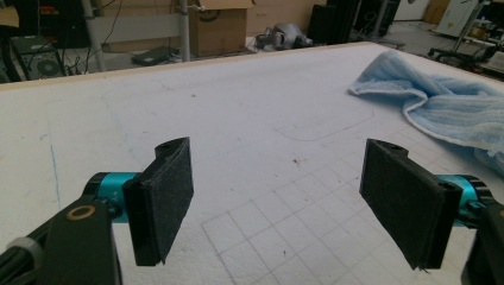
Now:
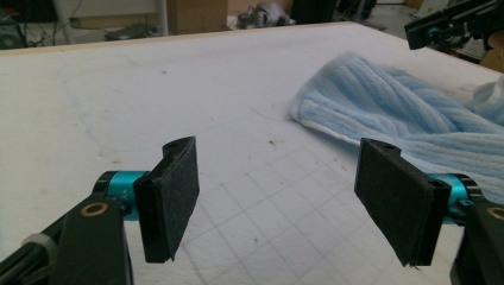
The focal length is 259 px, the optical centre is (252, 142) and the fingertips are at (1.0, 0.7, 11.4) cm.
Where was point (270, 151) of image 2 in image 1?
[294, 169]
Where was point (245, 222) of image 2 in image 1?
[274, 236]
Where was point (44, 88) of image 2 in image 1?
[91, 112]
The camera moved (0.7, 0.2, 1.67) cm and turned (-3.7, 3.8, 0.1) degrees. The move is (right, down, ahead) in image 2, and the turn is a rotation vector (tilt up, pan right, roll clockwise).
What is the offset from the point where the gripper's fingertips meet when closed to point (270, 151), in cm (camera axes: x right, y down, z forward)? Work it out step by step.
In image 1: (294, 169)
Lens distortion: small
Without the rotation = (294, 169) rotated by (3.7, -3.8, -0.1) degrees = (276, 152)
Shift in x = 276 - 270 = 6 px, too small to triangulate
Estimated depth: about 20.4 cm
Right of the camera = (x - centre x) * depth / focal length = (270 - 252) * 20.4 / 259 = 1.4 cm
Down from the camera = (y - centre y) * depth / focal length = (151 - 142) * 20.4 / 259 = 0.7 cm
From the fingertips = (right, down, depth) - fingertips = (1.4, 0.7, 20.4) - (1.0, 0.7, 11.4) = (0.4, 0.0, 9.0) cm
Between the fingers? no
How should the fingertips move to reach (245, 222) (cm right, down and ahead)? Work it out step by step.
In image 1: (274, 236)
Lens distortion: small
Without the rotation = (274, 236) rotated by (3.7, -3.8, -0.1) degrees = (257, 217)
Shift in x = 257 - 245 = 12 px
Pixels from centre = 257 - 252 = 5 px
Depth = (focal length * move right - pixels from centre * move ahead) / shift = (259 * 0.7 - 5 * 1.67) / 12 = (181.3 - 8.35) / 12 = 172.95 / 12 = 14.4 cm
Right of the camera = (x - centre x) * depth / focal length = (245 - 252) * 14.4 / 259 = -0.4 cm
Down from the camera = (y - centre y) * depth / focal length = (222 - 142) * 14.4 / 259 = 4.4 cm
From the fingertips = (right, down, depth) - fingertips = (-0.4, 4.4, 14.4) - (1.0, 0.7, 11.4) = (-1.4, 3.7, 3.0) cm
Between the fingers? no
